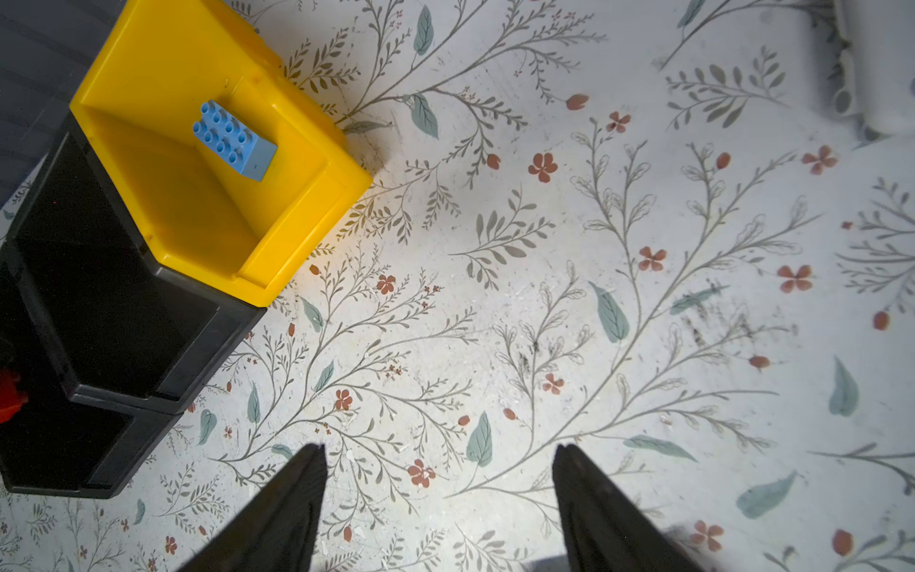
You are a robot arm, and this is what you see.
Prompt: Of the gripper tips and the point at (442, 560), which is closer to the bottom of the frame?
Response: the point at (442, 560)

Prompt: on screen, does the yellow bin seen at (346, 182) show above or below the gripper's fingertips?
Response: above

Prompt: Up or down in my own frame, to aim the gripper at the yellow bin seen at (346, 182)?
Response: up

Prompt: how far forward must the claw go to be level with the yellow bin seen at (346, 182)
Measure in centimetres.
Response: 14.2 centimetres

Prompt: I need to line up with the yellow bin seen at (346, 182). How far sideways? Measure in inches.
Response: left 2.5 inches

